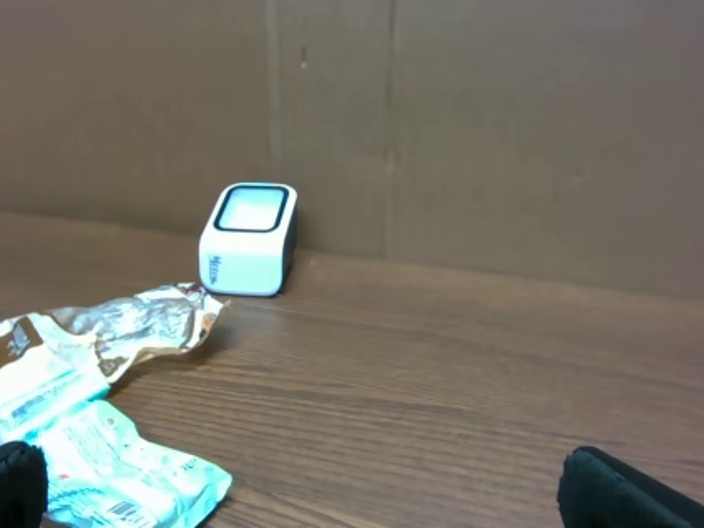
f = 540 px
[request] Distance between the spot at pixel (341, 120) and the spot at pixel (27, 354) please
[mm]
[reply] Straight line: 397 mm.
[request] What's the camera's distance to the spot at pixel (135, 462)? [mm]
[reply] 305 mm or so.
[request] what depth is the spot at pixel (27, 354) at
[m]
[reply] Looks like 0.375 m.
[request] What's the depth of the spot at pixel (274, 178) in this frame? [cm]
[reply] 66.3 cm or so.
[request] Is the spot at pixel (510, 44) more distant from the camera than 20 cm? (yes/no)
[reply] yes
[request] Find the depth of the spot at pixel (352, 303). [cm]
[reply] Roughly 55.0 cm.
